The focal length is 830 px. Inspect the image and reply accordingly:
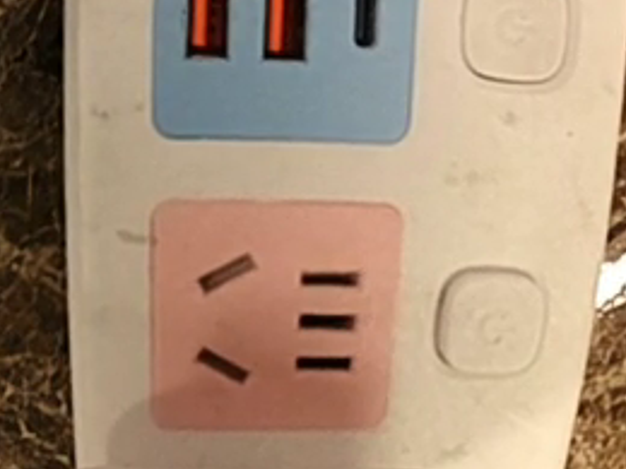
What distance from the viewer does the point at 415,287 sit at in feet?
0.373

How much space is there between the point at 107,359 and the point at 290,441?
0.029 metres

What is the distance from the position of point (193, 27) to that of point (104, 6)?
12mm

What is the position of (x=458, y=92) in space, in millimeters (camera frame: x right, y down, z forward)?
(19, -19, 107)

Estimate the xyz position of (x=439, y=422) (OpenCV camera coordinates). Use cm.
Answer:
(1.9, 2.8, 12.0)

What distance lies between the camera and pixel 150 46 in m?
0.101

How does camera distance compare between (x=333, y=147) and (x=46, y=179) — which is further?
(x=46, y=179)

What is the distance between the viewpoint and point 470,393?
119 mm

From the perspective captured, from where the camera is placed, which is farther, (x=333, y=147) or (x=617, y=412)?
(x=617, y=412)

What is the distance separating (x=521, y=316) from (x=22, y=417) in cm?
9.0

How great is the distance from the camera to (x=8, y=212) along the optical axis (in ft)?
0.440

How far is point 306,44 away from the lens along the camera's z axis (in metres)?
0.104

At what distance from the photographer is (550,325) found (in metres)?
0.118

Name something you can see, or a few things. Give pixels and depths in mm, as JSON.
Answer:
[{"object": "white power strip", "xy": [540, 159], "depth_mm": 111}]

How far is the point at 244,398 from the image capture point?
0.378 feet

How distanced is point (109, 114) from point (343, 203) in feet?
0.107

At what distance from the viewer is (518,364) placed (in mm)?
119
